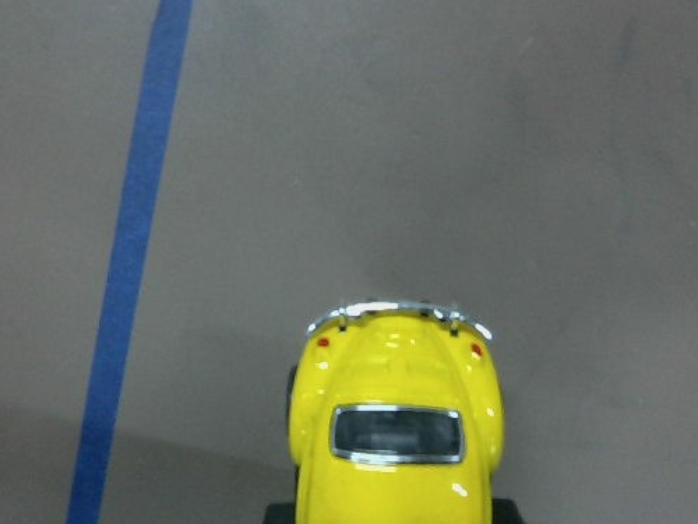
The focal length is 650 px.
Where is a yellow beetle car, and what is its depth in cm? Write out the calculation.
Position in the image: (395, 401)
Endpoints: (299, 470), (493, 470)
Span in the image = 493 - 299 = 194 px
Real span ≈ 4.3 cm
Depth = focal length * real span / span in the image = 650 * 4.3 / 194 = 14.4 cm
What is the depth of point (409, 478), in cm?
13.7
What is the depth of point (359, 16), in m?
0.18
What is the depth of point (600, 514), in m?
0.20
